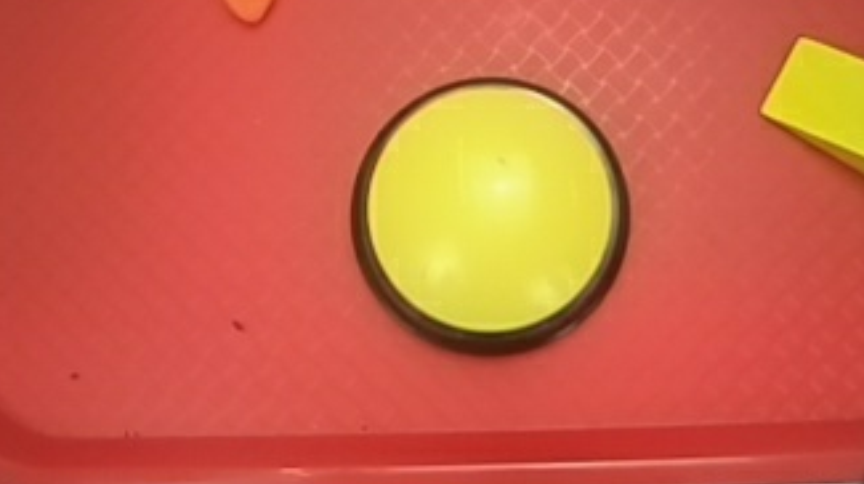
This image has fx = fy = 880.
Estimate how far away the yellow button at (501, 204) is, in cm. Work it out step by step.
Physical size ≈ 8.0 cm
Edges: (397, 309), (587, 119)
Size in the image = √((587 − 397)² + (309 − 119)²) = 269 px
Depth = focal length × physical size / size in the image = 880 × 8.0 / 269 = 26.2 cm
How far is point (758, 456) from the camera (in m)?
0.28
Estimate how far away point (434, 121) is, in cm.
25.7
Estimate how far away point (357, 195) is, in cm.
27.0
